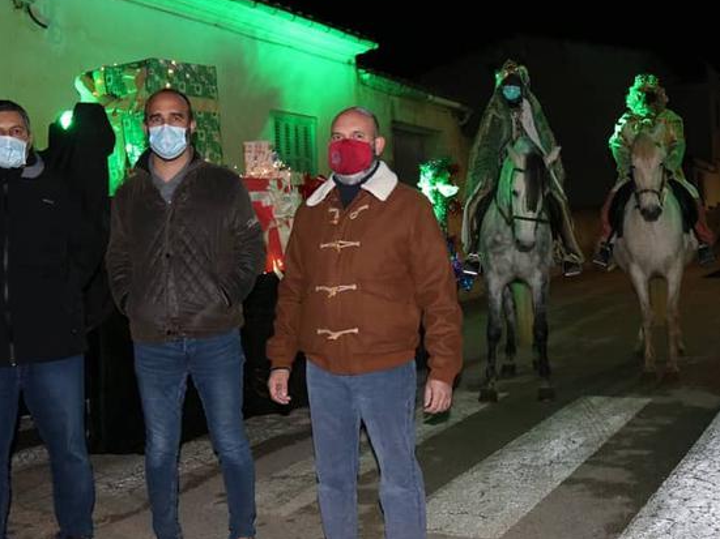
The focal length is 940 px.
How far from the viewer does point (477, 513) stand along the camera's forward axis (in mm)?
5365

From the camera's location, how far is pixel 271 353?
410 cm

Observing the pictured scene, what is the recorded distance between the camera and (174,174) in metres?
4.37

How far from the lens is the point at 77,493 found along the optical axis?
15.0 feet

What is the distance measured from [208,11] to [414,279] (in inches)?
383

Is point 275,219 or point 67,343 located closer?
point 67,343

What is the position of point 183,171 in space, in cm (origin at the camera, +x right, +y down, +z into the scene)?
(-81, -45, 436)

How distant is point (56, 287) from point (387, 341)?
169 centimetres

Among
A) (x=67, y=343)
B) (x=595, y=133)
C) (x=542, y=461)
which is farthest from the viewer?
(x=595, y=133)

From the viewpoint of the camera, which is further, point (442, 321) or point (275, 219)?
point (275, 219)

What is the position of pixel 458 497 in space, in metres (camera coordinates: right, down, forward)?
(0.60, 1.40, 5.71)

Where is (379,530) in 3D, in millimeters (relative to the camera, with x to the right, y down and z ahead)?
(110, 1450, 5216)

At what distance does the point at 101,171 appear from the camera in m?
5.66

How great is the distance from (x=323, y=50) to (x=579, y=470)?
35.0ft

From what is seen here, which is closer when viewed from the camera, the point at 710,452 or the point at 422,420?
the point at 710,452

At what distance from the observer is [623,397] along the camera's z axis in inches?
337

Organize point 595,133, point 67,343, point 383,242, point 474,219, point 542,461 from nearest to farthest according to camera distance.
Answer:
point 383,242 → point 67,343 → point 542,461 → point 474,219 → point 595,133

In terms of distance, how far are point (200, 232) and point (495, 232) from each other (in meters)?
5.26

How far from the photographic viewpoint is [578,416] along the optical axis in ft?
25.6

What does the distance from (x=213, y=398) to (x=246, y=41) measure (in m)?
9.98

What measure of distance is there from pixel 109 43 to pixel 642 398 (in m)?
7.16

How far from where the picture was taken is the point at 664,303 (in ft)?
32.3

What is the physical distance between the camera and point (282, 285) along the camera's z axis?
413cm
